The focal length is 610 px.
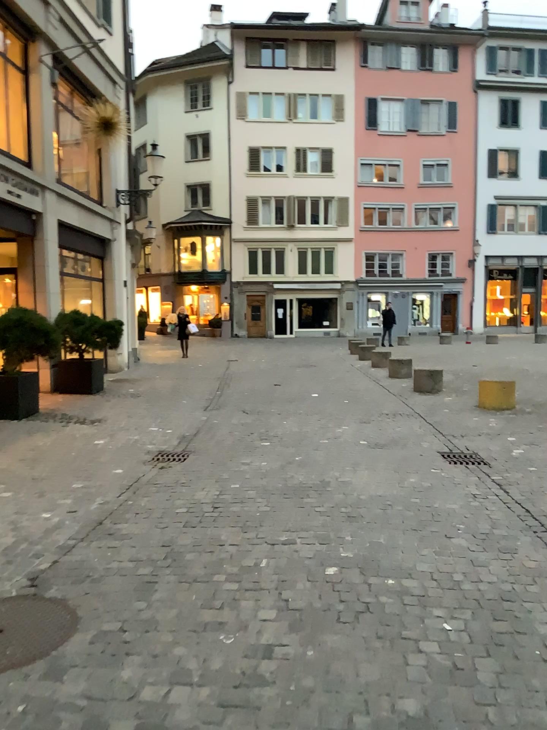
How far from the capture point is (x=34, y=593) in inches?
126

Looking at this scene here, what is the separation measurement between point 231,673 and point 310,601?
69 cm

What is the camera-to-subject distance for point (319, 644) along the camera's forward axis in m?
2.56

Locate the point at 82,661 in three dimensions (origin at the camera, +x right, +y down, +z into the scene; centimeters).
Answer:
(-78, 125, 251)

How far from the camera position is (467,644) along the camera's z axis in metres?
2.55

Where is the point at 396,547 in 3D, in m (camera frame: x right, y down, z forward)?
(0.75, 1.15, 3.67)

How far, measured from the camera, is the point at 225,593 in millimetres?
3086

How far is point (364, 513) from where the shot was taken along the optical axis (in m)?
4.32

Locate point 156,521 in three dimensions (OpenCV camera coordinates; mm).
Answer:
(-808, 1150, 4250)

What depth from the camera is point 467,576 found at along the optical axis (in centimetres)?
326

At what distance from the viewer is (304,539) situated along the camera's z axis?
12.6ft

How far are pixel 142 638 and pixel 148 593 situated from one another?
1.52 feet

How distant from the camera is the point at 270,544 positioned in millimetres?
3748

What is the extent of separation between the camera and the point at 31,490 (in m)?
4.97
